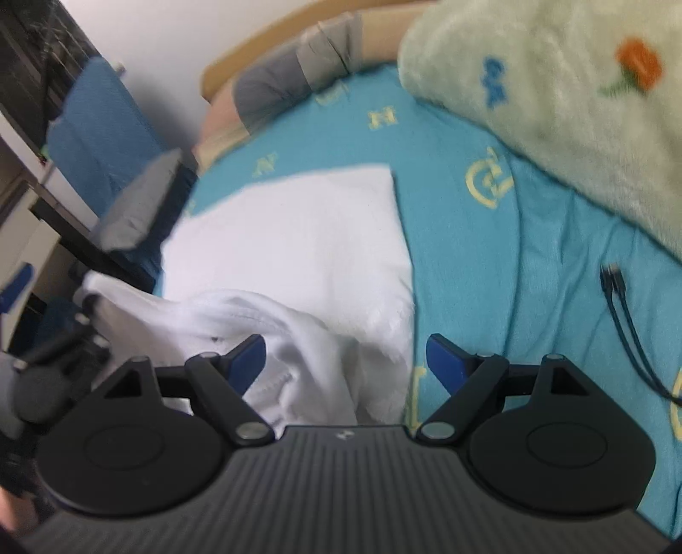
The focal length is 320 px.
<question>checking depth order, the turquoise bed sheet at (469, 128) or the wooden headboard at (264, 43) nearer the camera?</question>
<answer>The turquoise bed sheet.</answer>
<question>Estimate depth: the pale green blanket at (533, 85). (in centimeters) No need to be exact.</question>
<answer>20 centimeters.</answer>
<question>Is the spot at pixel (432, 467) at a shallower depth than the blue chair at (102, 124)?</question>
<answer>Yep.</answer>
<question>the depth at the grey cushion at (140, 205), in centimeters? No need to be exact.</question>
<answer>76 centimeters.</answer>
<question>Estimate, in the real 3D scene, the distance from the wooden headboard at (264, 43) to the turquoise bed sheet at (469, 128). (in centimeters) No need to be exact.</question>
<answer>76 centimeters.</answer>
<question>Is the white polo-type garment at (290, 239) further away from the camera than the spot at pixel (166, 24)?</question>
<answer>Nope.</answer>
